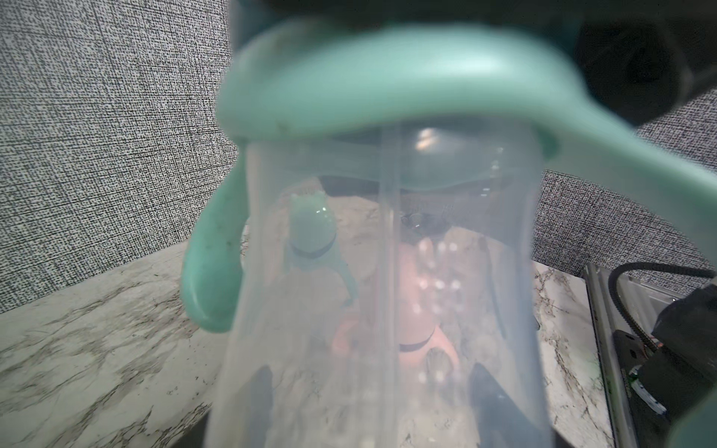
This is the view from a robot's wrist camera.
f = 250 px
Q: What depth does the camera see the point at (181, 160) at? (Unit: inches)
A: Approximately 19.2 in
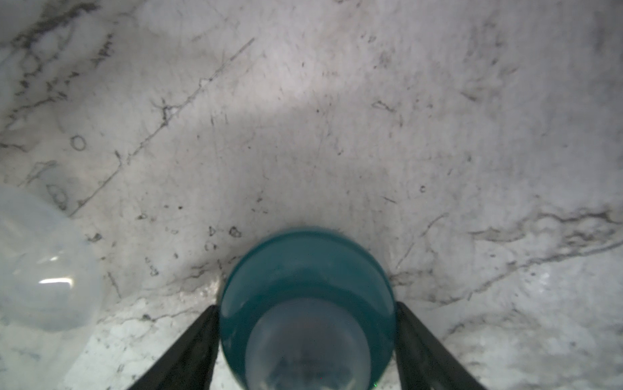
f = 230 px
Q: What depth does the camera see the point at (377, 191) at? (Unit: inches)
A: Approximately 3.4 in
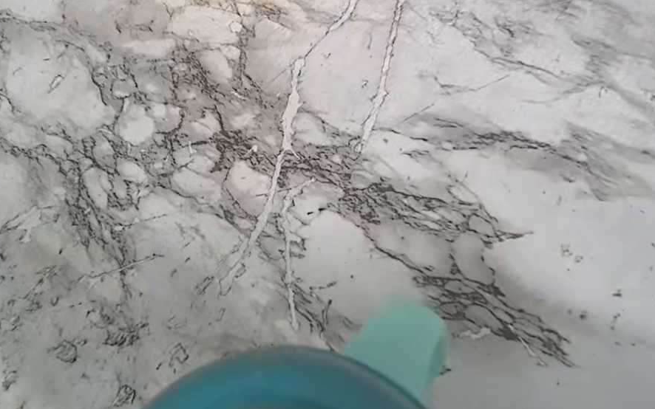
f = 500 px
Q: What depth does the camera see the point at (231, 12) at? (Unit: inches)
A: Approximately 14.1 in
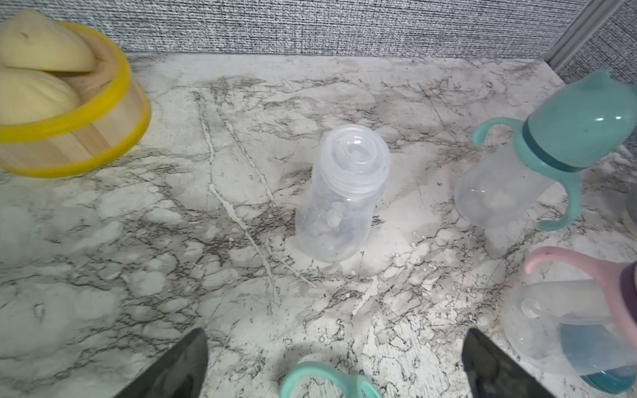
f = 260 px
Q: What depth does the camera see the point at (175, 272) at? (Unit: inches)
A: Approximately 9.8 in
